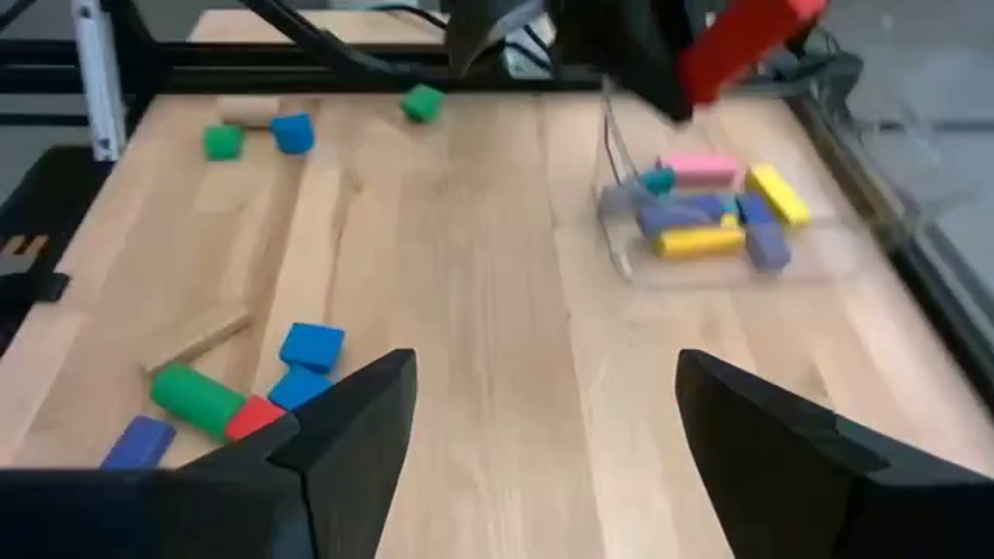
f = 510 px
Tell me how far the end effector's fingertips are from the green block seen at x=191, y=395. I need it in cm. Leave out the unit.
30.5
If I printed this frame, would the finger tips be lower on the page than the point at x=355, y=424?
no
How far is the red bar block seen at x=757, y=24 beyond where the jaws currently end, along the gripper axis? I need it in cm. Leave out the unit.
13.1
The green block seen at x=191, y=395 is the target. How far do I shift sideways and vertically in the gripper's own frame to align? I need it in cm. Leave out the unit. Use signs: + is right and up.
(-21.1, -12.7)
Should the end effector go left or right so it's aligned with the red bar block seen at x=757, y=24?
right
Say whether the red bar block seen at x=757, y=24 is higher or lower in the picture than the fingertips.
higher
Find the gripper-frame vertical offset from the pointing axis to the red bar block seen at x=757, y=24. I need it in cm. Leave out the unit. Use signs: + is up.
8.2
